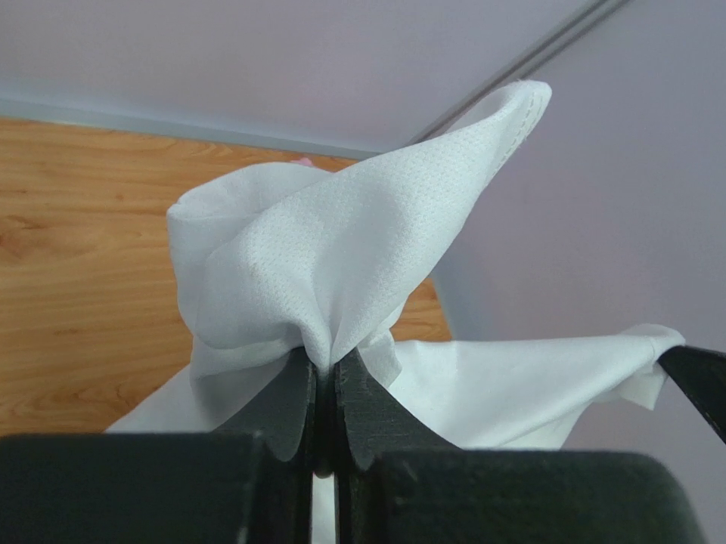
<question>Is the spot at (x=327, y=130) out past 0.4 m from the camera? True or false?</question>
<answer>true</answer>
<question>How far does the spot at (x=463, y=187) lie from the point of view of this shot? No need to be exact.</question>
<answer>The picture puts the spot at (x=463, y=187) at a depth of 0.13 m.</answer>
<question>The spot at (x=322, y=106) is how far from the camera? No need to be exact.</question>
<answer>Measured from the camera, the spot at (x=322, y=106) is 0.78 m away.</answer>
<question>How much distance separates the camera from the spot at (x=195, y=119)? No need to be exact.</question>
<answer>The depth of the spot at (x=195, y=119) is 0.69 m.</answer>
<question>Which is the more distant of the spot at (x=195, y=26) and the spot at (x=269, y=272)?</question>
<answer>From the camera's viewpoint, the farther of the spot at (x=195, y=26) and the spot at (x=269, y=272) is the spot at (x=195, y=26).</answer>
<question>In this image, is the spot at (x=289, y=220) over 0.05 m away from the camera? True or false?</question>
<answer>true</answer>
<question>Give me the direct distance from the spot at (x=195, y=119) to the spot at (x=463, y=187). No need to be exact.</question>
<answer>The vector from the spot at (x=195, y=119) to the spot at (x=463, y=187) has a length of 0.65 m.</answer>
